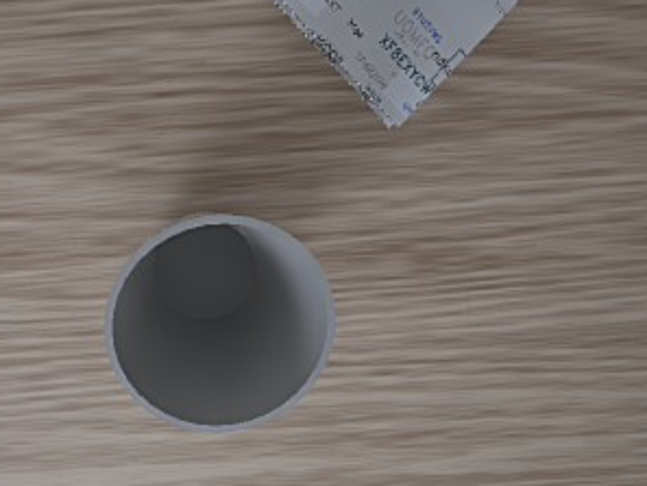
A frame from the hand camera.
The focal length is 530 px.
**From this vantage point, how far off is the cup at pixel (218, 323)?
1) 0.49 meters 2) 0.27 meters**
2)

**Please determine how far apart point (591, 306) and the cup at pixel (218, 323) are.
1) 0.10 meters 2) 0.21 meters**
2)

**Verify: point (591, 306) has smaller depth from the camera than point (247, 304).
1) Yes 2) No**
2)

**Please report the distance between the lens and point (358, 434).
1) 0.70 meters 2) 1.53 meters 3) 0.15 meters 4) 0.32 meters**
4)

**Less than 0.63 meters from the camera: is that where point (397, 345) is?
1) No 2) Yes**
2)

**how far away is point (578, 273) from the camera in this shot
1) 0.33 meters 2) 0.60 meters 3) 1.09 meters**
1)

**So how far is point (523, 375) from point (578, 273)?
1) 0.06 meters 2) 0.10 meters**
1)

**is point (523, 375) closer than 0.8 meters to the camera
1) Yes 2) No**
1)

